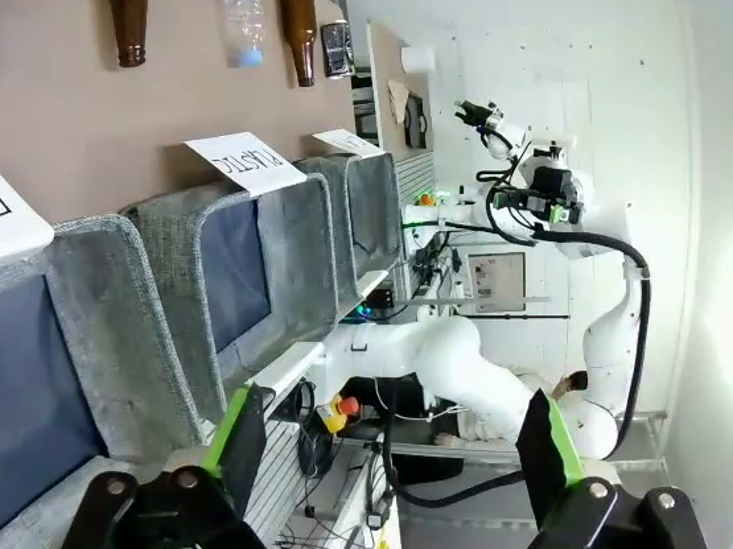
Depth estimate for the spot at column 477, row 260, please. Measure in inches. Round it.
Approximately 94in
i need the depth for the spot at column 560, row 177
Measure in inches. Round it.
Approximately 29in
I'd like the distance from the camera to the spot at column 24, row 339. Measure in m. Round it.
Approximately 0.30m
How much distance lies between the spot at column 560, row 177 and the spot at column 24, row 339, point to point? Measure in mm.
Approximately 762mm
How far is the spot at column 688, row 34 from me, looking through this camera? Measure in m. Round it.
Approximately 2.00m
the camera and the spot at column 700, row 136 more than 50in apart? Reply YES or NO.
YES
